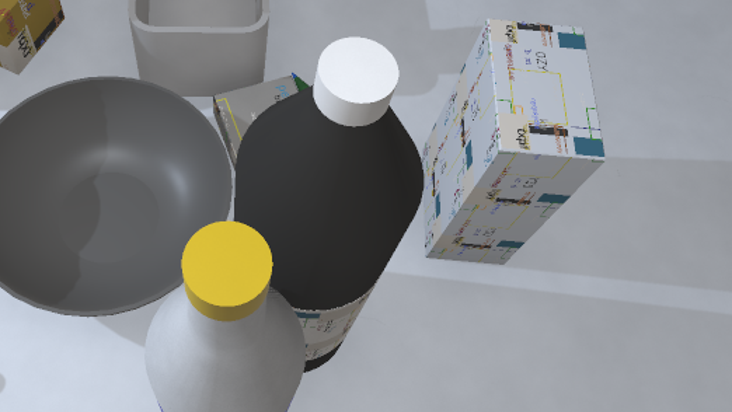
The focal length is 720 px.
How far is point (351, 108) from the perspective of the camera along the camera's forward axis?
261mm

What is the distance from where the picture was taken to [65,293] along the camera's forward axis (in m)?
0.495

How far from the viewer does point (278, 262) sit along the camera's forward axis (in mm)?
335

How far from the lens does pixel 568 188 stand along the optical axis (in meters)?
0.470

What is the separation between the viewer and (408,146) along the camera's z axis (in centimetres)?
31.9

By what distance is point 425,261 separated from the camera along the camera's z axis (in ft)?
1.902

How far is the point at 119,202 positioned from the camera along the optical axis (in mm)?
549

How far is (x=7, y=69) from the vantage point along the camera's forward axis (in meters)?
0.583

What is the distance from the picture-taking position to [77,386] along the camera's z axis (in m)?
0.490
